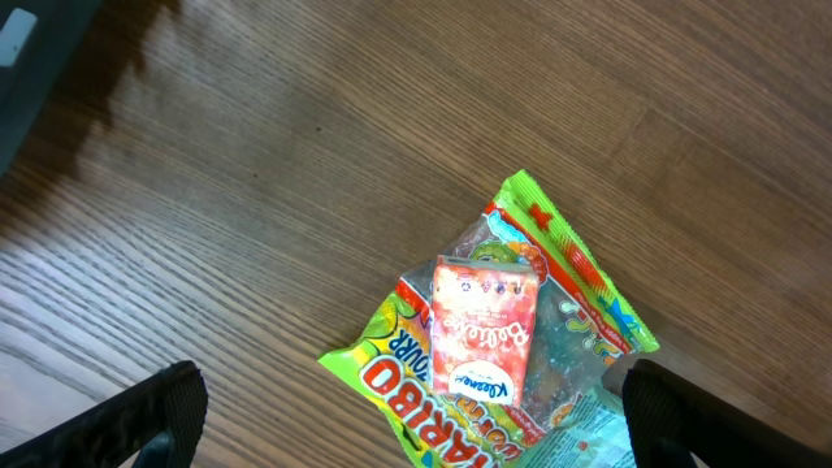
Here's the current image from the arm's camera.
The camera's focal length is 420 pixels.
How would the gripper need to translate, in its own coordinates, for its tips to touch the Haribo bag at <458, 430>? Reply in plain English.

Move the gripper 0.024 m right, 0.141 m down and 0.102 m forward.

Does the pink packet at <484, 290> lie left or right of the jaws? Reply in plain English.

From what I can see, right.

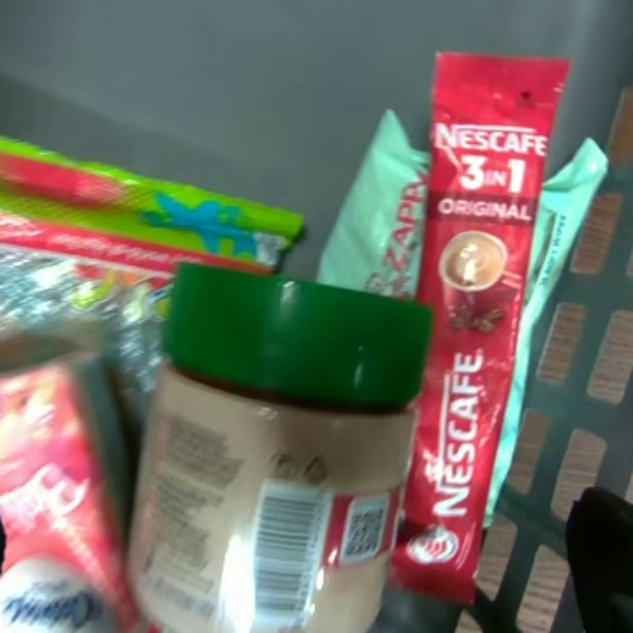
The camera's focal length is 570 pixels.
How would the gripper need to translate, in its own coordinates, for its tips to touch the green lid? Reply in plain English.

Move the gripper 0.002 m right, 0.016 m up and 0.033 m forward.

